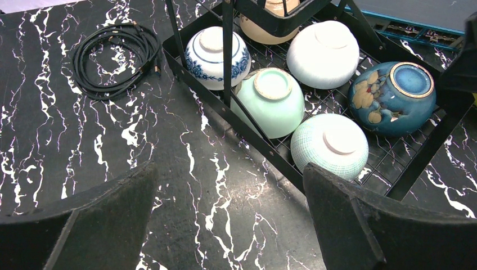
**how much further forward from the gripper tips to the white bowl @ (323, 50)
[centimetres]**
About 25.6 cm along the axis.

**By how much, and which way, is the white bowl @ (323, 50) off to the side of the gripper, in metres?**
Looks like 0.139 m right.

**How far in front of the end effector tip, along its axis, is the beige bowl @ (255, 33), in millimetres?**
About 340 mm along the axis.

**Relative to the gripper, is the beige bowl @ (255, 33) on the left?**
No

